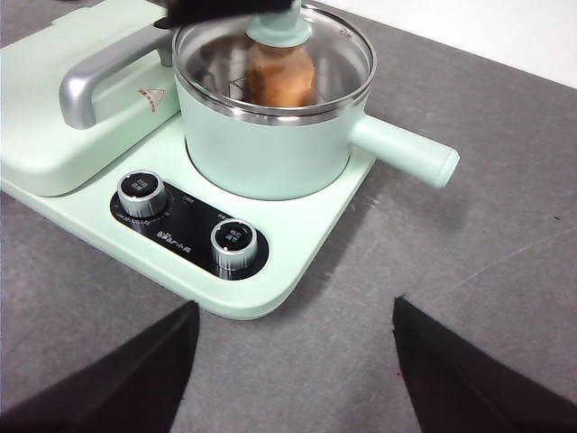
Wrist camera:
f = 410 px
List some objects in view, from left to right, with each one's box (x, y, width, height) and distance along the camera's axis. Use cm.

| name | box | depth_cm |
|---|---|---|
| light green pot | [172, 5, 287, 195] | 29.8 |
| orange-brown food item | [248, 42, 68, 64] | 31.2 |

